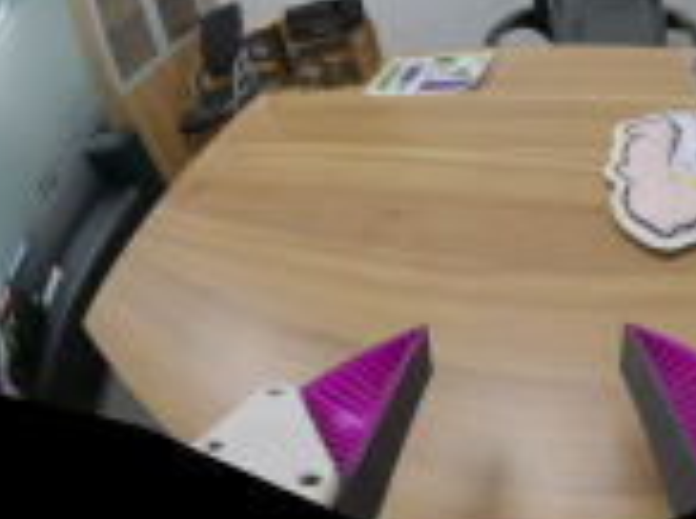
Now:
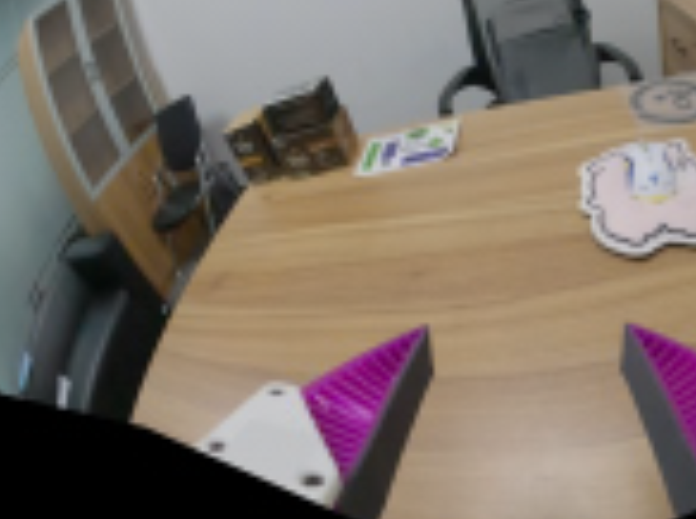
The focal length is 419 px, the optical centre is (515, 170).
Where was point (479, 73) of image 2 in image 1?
[536, 16]
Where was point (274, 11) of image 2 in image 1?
out of view
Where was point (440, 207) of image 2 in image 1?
[444, 142]
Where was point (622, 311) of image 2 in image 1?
[627, 315]
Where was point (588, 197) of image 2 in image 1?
[618, 163]
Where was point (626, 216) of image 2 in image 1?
[658, 197]
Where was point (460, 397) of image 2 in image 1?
hidden
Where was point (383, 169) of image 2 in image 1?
[397, 91]
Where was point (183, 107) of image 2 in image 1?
[230, 12]
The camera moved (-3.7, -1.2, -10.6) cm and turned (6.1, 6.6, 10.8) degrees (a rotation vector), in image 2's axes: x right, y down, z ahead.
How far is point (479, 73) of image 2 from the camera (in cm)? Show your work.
In image 1: (536, 16)
Lens distortion: too large to triangulate
Depth by eye ≈ 147.0 cm
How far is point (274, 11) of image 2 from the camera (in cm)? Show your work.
In image 1: out of view, so can't triangulate
Depth by eye ≈ 172.3 cm
